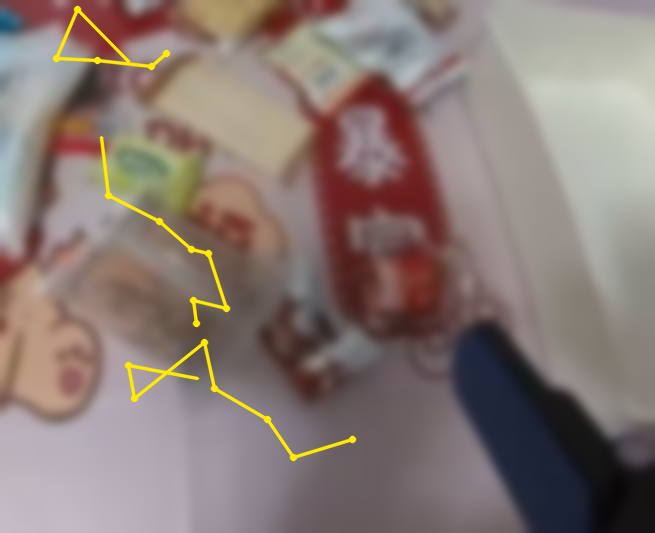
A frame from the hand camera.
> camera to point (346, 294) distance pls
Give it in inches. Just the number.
14.7
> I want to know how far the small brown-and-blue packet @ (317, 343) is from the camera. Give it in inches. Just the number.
13.4
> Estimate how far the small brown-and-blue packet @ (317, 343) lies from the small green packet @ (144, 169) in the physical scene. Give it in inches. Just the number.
6.2
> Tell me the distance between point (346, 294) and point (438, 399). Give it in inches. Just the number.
3.6
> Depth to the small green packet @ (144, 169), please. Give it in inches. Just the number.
14.1
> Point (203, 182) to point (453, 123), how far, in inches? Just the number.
8.2
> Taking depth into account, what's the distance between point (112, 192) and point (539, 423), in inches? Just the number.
13.2
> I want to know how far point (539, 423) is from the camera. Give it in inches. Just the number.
3.4
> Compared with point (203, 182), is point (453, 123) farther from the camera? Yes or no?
Yes
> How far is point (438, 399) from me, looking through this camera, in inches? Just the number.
14.2
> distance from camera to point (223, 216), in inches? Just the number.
14.8
